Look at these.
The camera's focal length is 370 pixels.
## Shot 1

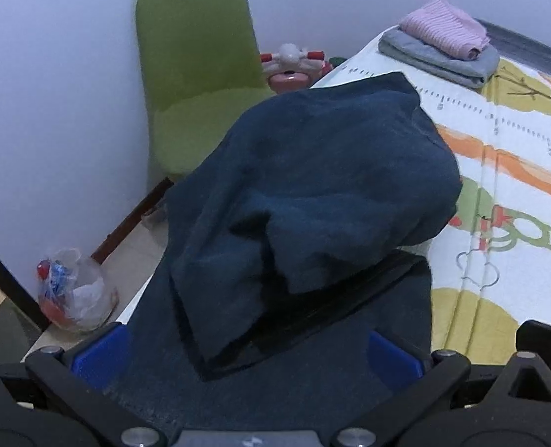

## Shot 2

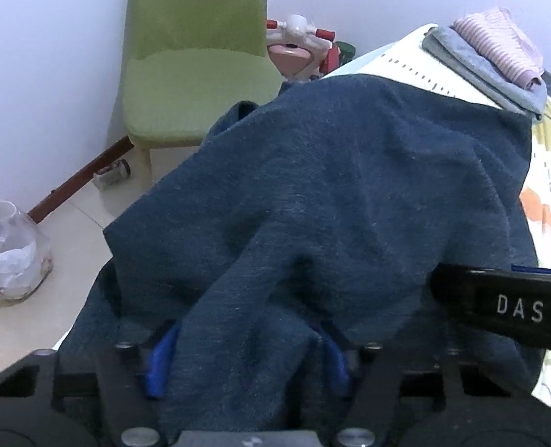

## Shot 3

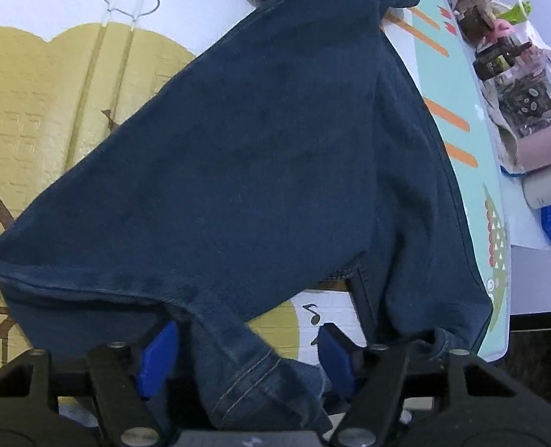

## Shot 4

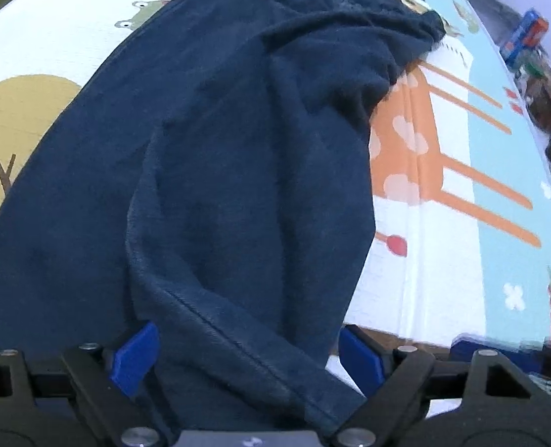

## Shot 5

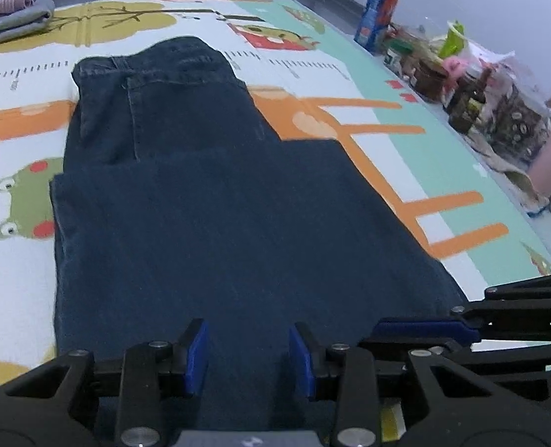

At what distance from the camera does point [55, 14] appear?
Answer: 613 mm
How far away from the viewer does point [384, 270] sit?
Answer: 263 mm
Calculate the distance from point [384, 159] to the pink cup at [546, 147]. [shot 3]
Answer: 460 mm
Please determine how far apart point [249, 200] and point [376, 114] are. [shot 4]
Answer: 216 mm
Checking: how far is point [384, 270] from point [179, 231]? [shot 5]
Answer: 151 mm
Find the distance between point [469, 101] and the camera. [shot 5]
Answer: 601 mm
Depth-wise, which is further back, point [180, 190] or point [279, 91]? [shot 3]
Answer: Point [279, 91]
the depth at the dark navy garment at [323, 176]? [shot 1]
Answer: 283 mm
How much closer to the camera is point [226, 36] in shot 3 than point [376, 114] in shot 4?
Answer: 127 mm
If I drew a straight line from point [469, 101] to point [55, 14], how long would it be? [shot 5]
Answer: 878 mm
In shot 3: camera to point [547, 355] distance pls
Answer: 1848 mm
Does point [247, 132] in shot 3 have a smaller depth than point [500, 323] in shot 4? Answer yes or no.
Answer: Yes
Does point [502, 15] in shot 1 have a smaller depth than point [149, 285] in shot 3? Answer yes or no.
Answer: No
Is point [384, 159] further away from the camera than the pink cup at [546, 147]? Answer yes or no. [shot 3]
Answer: No
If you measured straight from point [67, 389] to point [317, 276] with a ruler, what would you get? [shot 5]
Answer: 203 mm
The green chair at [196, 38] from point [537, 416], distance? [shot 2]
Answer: 1075 mm
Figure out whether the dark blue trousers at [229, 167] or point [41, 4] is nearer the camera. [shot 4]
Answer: The dark blue trousers at [229, 167]
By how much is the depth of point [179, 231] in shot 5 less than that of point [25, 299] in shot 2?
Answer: 582 mm
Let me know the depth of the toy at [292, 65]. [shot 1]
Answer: 1483 mm
